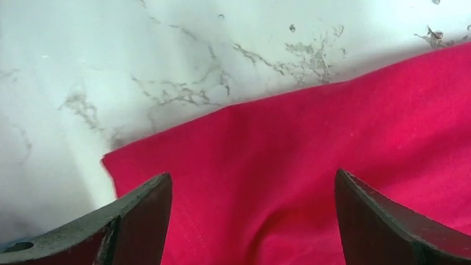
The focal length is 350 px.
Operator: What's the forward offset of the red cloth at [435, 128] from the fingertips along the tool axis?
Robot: around 5 centimeters
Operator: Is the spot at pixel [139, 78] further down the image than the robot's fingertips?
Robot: no
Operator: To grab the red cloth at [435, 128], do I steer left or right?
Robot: right
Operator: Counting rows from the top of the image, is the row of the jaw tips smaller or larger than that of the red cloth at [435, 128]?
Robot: larger
